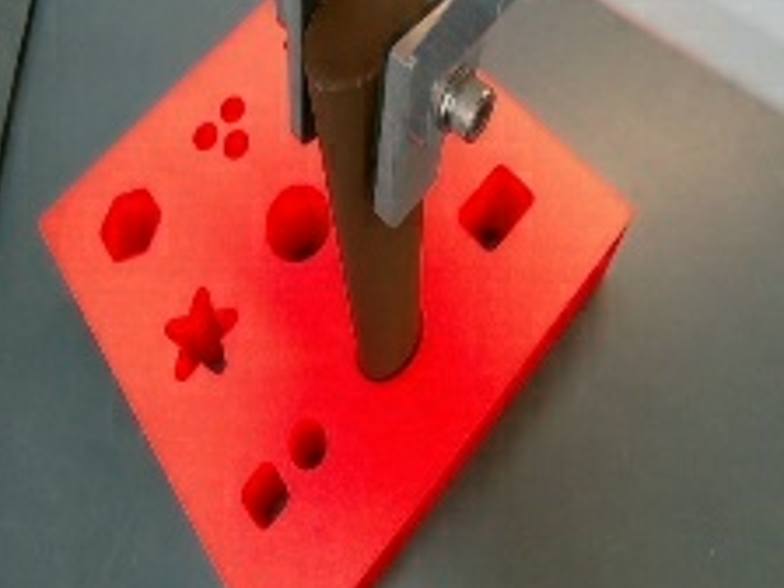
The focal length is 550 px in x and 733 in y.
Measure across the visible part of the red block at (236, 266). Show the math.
Physical size ≈ 23.8 cm
Edges: (99, 163), (472, 446)
Apparent size = sqrt((472 - 99)^2 + (446 - 163)^2) = 468 px
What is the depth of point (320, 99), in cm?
12.1
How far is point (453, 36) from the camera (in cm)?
10.4
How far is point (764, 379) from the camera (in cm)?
27.4
